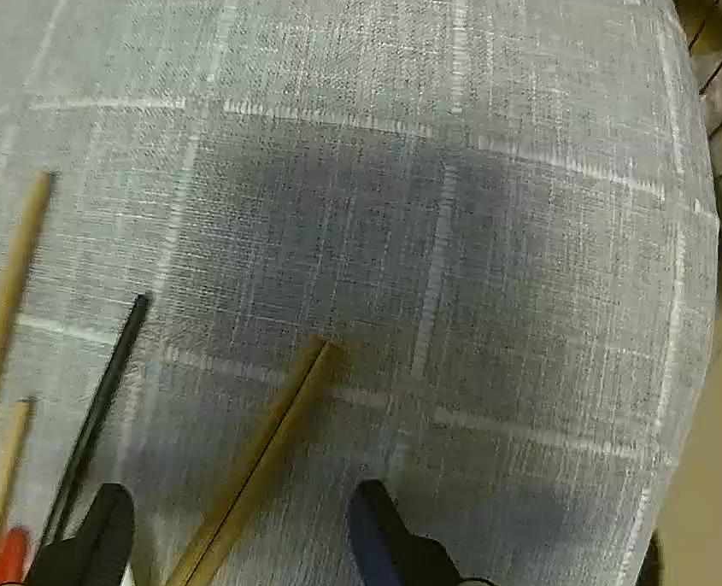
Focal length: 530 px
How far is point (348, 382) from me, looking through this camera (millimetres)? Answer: It's roughly 127 mm from the lens.
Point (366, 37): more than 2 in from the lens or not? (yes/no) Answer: Yes
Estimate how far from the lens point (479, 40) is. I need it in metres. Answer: That's 0.144 m.
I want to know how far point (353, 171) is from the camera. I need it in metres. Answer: About 0.137 m from the camera.
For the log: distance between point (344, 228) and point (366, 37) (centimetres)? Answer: Estimated: 6.2 cm.
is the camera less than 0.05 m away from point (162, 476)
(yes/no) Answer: No
